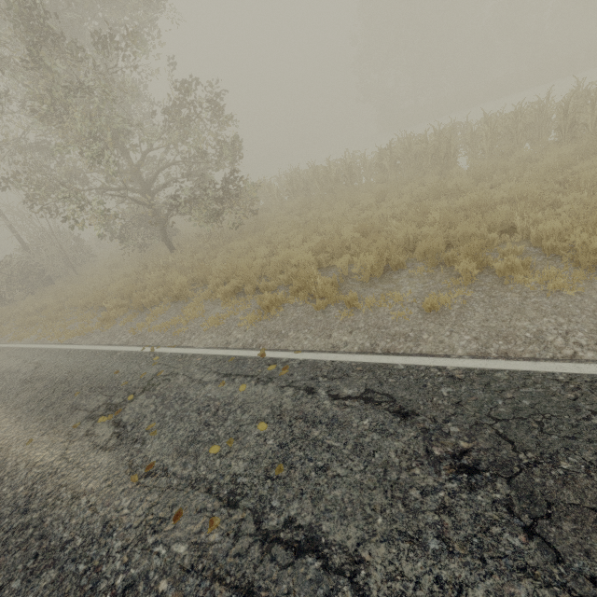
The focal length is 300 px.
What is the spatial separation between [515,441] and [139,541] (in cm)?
390

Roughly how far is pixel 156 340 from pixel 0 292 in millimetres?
18478

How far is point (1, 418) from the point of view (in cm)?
650

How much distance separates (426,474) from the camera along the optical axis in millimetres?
2787

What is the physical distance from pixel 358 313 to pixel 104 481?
468 cm

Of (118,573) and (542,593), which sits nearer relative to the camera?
(542,593)

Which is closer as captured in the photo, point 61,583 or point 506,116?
point 61,583

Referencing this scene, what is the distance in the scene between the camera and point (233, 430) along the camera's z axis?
4.03m

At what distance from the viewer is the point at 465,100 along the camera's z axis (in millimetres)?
29797

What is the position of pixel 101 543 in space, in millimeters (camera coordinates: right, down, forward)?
(-2149, 2668, 3252)

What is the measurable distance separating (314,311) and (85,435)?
15.2 ft

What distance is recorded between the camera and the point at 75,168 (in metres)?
13.6

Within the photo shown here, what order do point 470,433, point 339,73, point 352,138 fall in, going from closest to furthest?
point 470,433 → point 352,138 → point 339,73

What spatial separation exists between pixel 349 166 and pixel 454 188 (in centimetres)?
697

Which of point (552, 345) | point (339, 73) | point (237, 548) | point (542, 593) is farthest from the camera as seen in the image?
point (339, 73)

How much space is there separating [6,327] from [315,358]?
17.7 m

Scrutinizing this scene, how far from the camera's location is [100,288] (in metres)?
14.6

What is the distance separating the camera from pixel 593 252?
460 cm

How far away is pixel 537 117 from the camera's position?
1099 centimetres

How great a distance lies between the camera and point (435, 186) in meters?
9.62

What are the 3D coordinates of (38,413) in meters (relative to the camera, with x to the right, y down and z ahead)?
(-5.34, 2.37, 6.14)

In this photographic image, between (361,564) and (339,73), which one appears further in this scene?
(339,73)
